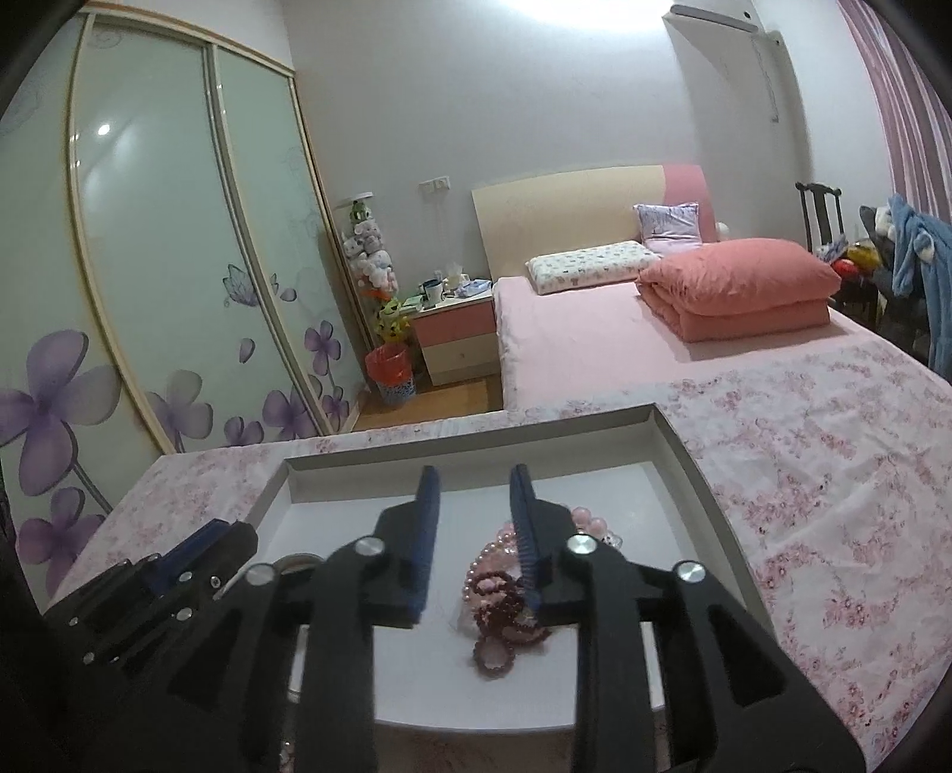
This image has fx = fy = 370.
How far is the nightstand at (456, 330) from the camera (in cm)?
208.3
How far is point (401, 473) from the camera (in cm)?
29.3
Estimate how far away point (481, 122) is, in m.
1.73
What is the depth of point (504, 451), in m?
0.28
